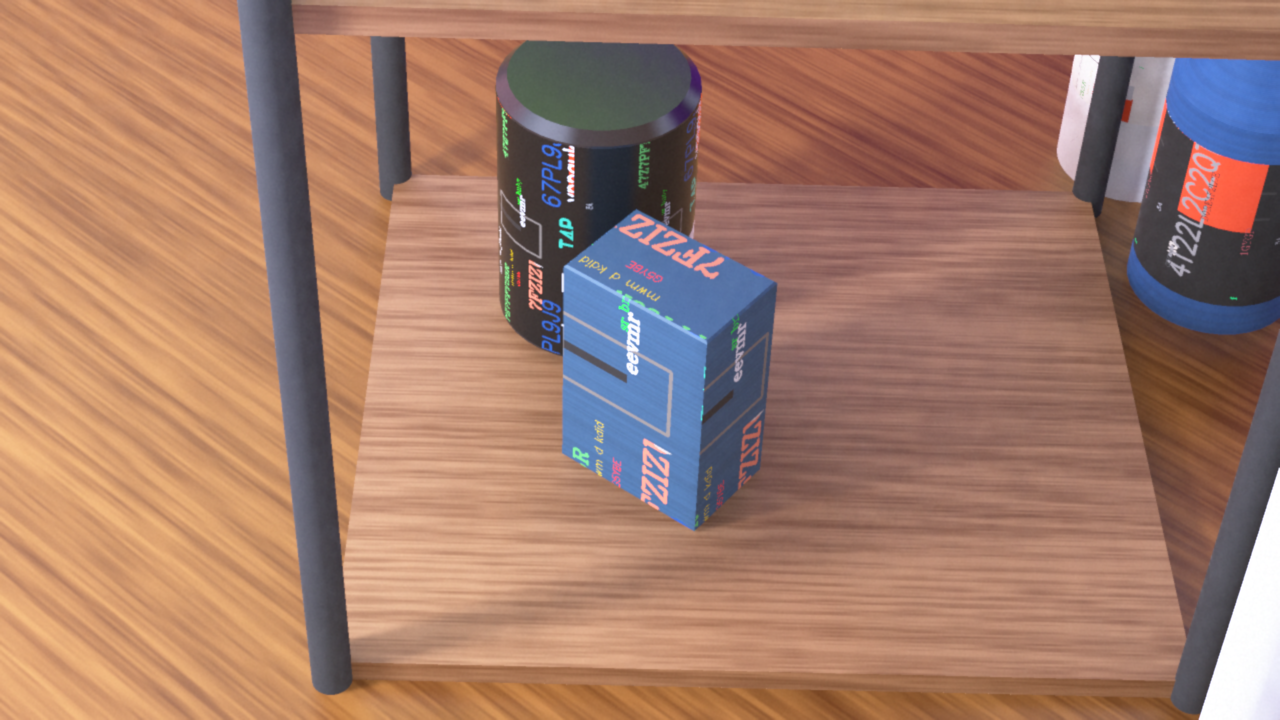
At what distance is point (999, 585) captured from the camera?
2.591ft

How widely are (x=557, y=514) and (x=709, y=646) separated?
7.9 centimetres

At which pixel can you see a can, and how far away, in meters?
[586, 161], 0.795 meters

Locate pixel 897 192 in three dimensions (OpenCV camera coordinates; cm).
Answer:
(10.7, -6.9, 94.6)

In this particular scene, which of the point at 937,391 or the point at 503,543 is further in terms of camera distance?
the point at 937,391

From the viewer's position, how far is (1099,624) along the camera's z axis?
77.8 centimetres

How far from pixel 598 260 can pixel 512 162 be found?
0.220 ft

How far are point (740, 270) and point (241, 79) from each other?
329 mm

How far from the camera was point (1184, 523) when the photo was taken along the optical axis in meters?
0.826

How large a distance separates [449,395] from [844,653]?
184 millimetres

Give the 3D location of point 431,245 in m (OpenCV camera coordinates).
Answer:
(-0.083, -0.046, 0.912)

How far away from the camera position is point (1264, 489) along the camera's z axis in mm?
688

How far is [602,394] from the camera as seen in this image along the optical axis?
0.793m

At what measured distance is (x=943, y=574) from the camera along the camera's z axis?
793 mm

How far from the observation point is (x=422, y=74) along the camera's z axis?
1011mm

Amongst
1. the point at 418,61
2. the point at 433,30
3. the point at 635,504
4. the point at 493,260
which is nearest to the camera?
the point at 433,30

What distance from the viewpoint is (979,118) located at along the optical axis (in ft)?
3.278

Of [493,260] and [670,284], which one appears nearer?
[670,284]
